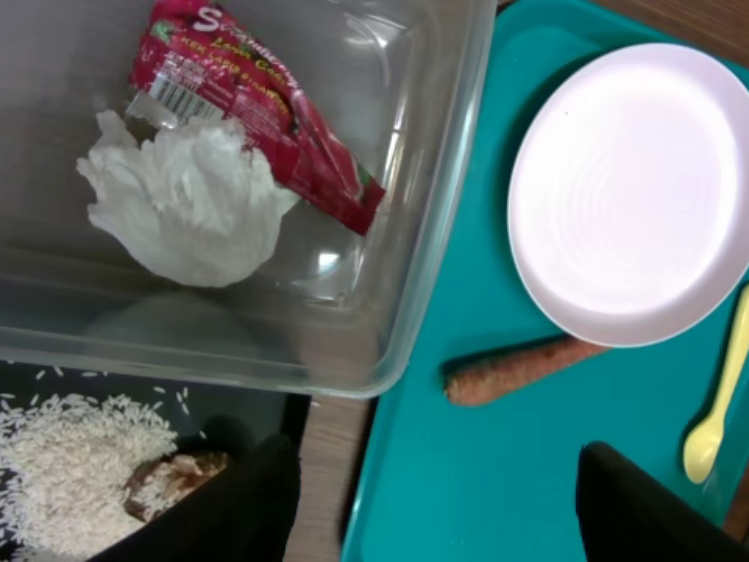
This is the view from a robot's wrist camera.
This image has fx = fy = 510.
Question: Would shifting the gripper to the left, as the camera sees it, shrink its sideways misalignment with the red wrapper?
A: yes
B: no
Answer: A

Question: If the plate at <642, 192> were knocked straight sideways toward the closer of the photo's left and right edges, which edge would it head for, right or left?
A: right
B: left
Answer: A

